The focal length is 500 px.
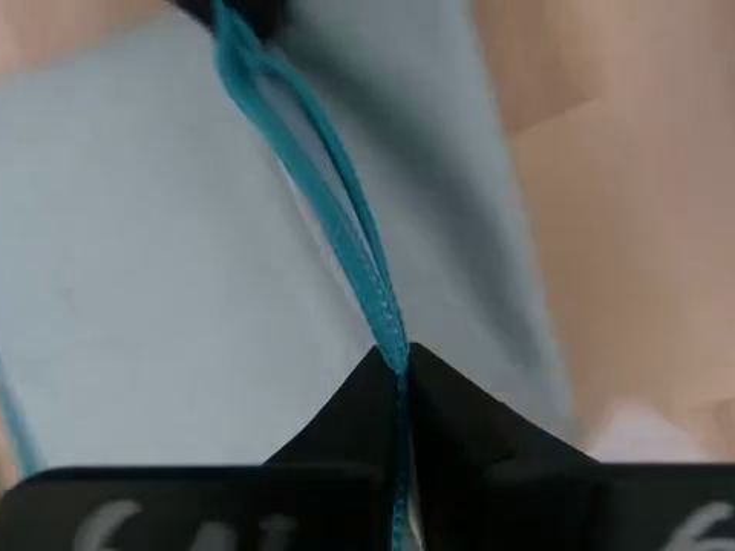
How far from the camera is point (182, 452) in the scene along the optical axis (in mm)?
207

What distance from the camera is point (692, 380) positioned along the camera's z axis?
0.522 ft

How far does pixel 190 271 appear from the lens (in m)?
0.182

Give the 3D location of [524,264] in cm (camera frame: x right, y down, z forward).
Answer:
(4.9, -0.4, 15.7)

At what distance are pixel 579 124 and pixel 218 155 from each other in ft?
0.379

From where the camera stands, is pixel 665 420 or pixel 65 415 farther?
pixel 65 415

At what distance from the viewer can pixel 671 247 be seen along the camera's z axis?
5.94 inches

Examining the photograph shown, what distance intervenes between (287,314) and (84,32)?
0.122 meters

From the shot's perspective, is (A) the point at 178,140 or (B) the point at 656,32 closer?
(B) the point at 656,32

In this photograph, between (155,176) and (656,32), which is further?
(155,176)

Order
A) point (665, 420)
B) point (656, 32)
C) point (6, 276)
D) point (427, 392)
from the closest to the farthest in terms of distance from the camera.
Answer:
1. point (427, 392)
2. point (656, 32)
3. point (665, 420)
4. point (6, 276)

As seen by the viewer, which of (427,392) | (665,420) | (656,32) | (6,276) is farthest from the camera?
(6,276)

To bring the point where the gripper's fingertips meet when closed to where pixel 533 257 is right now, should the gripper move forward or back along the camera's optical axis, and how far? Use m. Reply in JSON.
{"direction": "forward", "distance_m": 0.048}

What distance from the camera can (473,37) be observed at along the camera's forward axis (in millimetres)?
147

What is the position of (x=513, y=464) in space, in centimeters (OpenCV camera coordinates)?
(1.7, 2.2, 5.7)

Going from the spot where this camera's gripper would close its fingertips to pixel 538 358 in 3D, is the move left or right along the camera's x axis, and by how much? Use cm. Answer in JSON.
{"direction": "right", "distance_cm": 5.0}

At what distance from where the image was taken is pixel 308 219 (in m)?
0.169

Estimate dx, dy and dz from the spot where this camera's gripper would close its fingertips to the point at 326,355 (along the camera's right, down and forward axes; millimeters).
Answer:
(-21, 9, 72)

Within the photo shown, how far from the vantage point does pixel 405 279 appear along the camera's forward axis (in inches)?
6.54

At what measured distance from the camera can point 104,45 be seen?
0.169 metres

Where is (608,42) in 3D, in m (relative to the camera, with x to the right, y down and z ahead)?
(0.067, -0.065, 0.141)

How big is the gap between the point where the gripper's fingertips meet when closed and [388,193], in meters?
0.068

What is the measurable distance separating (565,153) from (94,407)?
21.2 centimetres

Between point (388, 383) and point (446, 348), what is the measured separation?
0.292 ft

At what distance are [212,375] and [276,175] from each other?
8.4 cm

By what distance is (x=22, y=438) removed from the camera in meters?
0.226

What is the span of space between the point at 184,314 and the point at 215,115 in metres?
0.075
